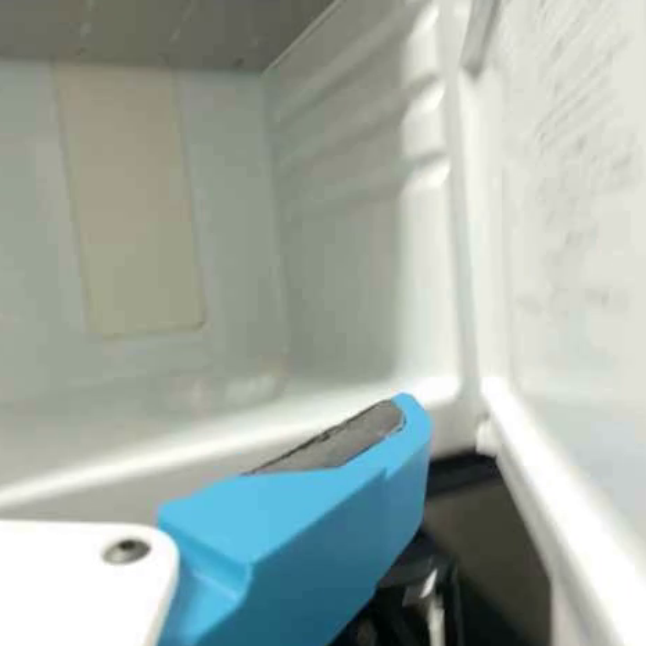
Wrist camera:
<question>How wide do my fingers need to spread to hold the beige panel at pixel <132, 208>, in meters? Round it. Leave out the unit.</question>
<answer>0.10</answer>
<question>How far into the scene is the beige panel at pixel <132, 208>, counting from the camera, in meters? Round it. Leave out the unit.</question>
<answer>0.54</answer>
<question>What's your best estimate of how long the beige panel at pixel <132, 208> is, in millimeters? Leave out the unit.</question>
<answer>224</answer>
